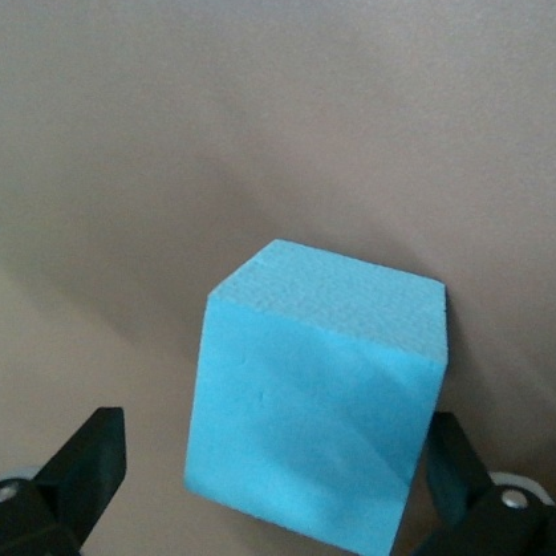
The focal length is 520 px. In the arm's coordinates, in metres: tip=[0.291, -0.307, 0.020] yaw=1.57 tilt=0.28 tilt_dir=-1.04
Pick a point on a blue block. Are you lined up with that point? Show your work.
Blue block: at (316, 393)
Spot straight below the gripper: (277, 437)
Offset right in the picture ≈ 0.021 m
Offset up in the picture ≈ 0.034 m
Picture right, in the arm's axes = (cos(yaw), sin(yaw)) = (cos(1.57), sin(1.57)) = (0.001, 1.000)
Picture up, in the arm's axes = (-sin(yaw), cos(yaw)) = (-1.000, 0.001)
Move = offset right × picture right + offset up × picture up = 0.021 × (0.001, 1.000) + 0.034 × (-1.000, 0.001) = (-0.034, 0.021) m
New position = tip + move = (0.291, -0.307) + (-0.034, 0.021) = (0.257, -0.286) m
Length of the move = √((-0.034)² + 0.021²) = 0.040 m
Lined up (within 0.02 m)? 0.040 ≥ 0.02, so no
